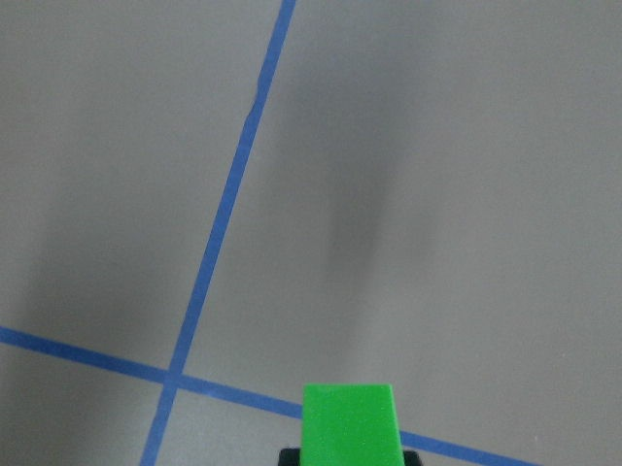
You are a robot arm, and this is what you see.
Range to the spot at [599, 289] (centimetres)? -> approx. 36.5 cm
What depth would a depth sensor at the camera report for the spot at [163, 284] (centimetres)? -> approx. 32.2 cm
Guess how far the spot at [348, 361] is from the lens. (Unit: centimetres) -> approx. 33.7 cm
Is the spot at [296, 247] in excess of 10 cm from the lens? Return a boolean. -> true
